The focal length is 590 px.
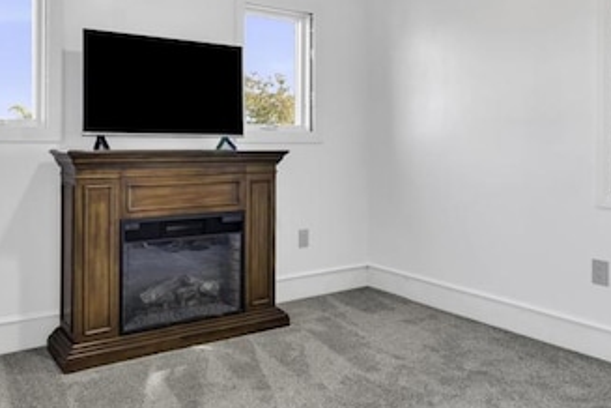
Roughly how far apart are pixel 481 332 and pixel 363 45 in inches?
91.8

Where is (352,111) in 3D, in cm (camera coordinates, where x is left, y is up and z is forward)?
(-36, 73, 461)

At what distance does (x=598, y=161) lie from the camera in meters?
3.26

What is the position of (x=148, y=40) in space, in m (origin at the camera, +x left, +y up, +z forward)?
(0.90, 0.93, 3.28)

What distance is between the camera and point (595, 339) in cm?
329

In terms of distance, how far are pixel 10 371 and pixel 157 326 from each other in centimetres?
77

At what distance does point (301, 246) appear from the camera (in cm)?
437

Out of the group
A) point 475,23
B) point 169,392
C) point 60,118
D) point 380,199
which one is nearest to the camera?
point 169,392

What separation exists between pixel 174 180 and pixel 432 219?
1.89 metres

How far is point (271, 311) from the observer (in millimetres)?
3706

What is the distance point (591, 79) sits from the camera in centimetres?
326

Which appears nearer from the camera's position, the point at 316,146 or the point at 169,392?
the point at 169,392

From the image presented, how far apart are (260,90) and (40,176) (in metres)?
1.65

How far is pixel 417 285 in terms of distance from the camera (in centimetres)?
431

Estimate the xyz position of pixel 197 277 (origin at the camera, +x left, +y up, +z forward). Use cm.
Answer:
(65, -44, 351)

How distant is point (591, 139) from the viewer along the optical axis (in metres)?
3.28

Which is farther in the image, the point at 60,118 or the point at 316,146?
the point at 316,146

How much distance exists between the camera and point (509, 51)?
3673mm

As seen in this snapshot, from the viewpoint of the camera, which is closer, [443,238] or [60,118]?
[60,118]

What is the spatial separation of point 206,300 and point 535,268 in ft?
6.45

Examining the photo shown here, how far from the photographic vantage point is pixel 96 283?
9.99ft

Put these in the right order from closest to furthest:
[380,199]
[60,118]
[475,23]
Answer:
1. [60,118]
2. [475,23]
3. [380,199]

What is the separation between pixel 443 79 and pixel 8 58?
9.04 ft
